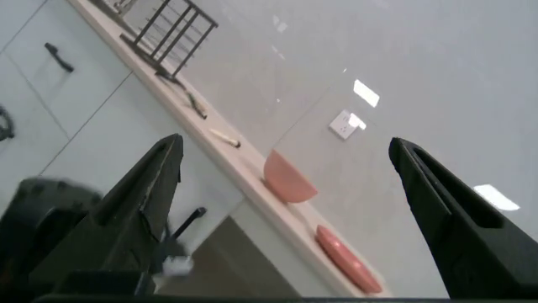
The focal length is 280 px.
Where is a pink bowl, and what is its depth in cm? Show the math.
Position in the image: (288, 184)
Opposite edges: (265, 161), (305, 201)
Apparent span = √((305 − 265)² + (201 − 161)²) = 57 px
Real span ≈ 12.3 cm
Distance from the camera = focal length × real span / apparent span = 280 × 12.3 / 57 = 60.4 cm
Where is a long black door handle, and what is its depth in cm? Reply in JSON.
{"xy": [53, 50], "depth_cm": 68.4}
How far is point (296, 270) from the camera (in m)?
0.468
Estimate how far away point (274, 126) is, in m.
1.125
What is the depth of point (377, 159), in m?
1.011
